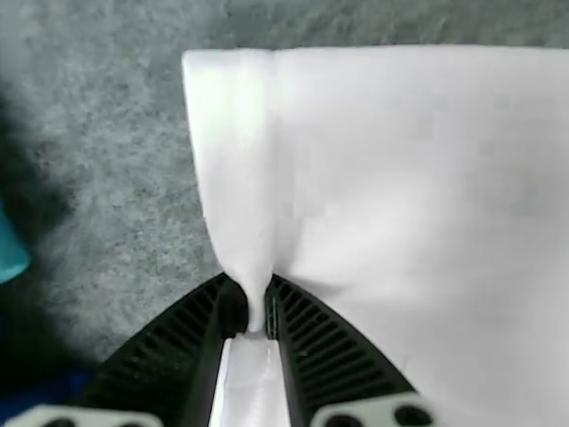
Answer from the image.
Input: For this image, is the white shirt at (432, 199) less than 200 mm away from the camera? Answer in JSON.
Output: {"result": true}
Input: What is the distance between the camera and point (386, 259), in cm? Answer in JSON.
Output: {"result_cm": 12.4}
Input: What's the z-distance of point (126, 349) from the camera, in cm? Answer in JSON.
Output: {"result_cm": 9.2}
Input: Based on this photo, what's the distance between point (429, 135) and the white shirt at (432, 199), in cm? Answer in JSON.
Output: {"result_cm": 1.8}
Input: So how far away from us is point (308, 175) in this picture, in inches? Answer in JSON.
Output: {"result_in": 4.5}
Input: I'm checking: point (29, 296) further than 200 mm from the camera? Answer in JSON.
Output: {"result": false}
